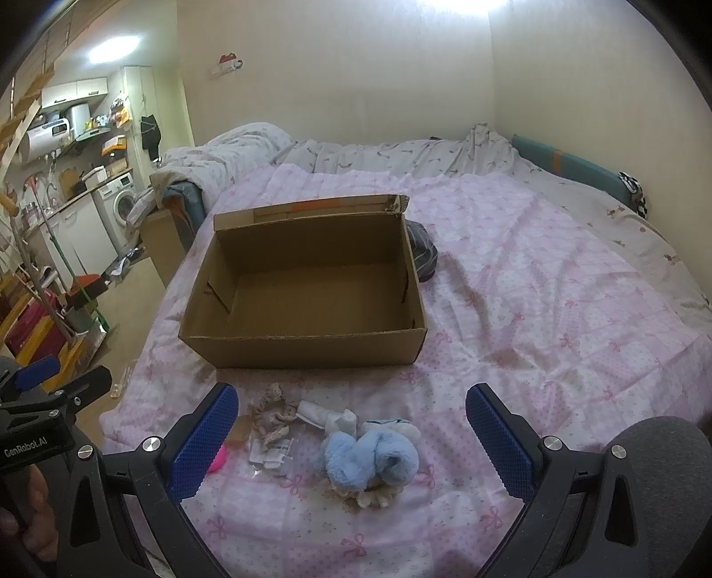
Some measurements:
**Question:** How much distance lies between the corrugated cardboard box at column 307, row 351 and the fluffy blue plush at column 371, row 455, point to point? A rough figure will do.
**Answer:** 14 centimeters

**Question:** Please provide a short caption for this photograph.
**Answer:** Open container on a bed before a gripper

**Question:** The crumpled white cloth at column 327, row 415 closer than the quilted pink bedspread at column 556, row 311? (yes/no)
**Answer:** Yes

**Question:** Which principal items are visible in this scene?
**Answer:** Cardboard box, bed, fluffy bundle, gripper jaws, washing machine, stairs

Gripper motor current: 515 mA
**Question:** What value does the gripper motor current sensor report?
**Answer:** The gripper motor current sensor reports 515 mA.

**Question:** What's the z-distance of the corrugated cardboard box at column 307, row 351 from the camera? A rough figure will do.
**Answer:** 29 centimeters

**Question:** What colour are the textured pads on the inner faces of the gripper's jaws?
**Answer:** The textured pads are dark blue.

